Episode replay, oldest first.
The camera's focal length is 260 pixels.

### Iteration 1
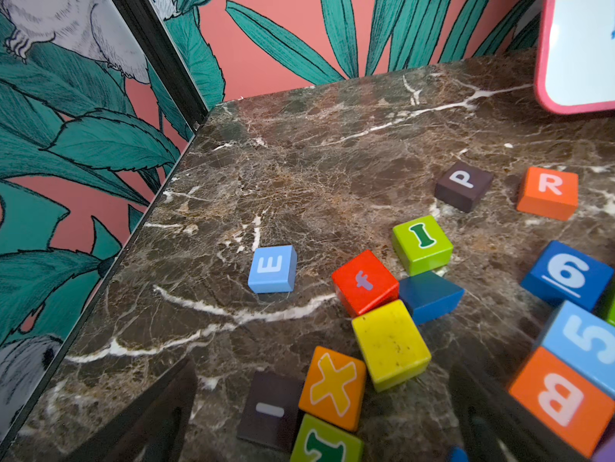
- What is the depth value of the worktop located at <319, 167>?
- about 26.4 cm
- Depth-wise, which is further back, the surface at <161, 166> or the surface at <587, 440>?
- the surface at <161, 166>
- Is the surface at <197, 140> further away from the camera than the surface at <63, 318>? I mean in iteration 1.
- yes

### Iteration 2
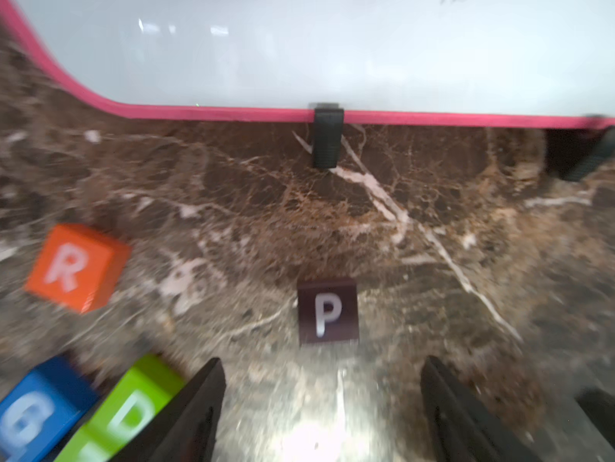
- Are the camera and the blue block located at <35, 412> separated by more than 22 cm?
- no

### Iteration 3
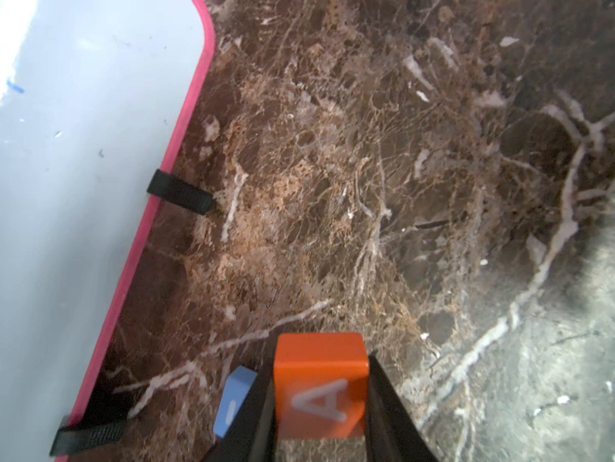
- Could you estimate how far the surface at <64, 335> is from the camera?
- about 14.3 cm
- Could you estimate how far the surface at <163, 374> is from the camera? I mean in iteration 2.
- about 13.5 cm
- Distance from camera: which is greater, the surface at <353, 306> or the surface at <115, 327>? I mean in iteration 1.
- the surface at <115, 327>
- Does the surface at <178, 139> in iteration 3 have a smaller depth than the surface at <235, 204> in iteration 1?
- yes
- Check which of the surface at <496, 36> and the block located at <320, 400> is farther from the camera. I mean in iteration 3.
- the surface at <496, 36>
